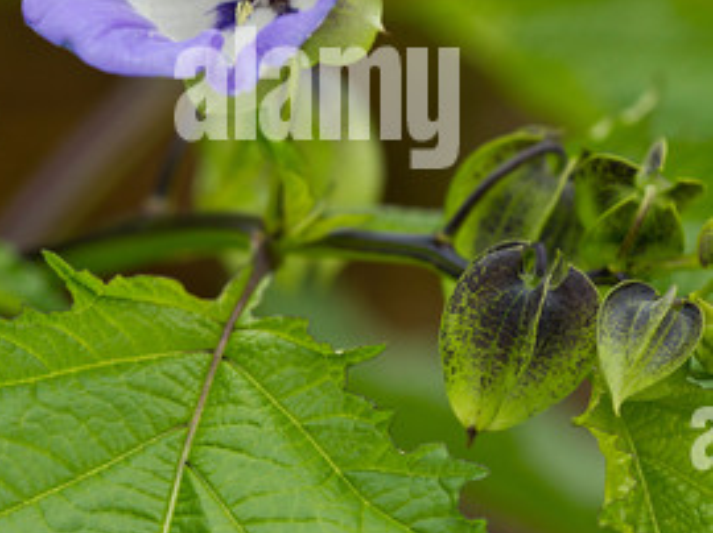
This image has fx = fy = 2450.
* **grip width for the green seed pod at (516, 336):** 17 mm.
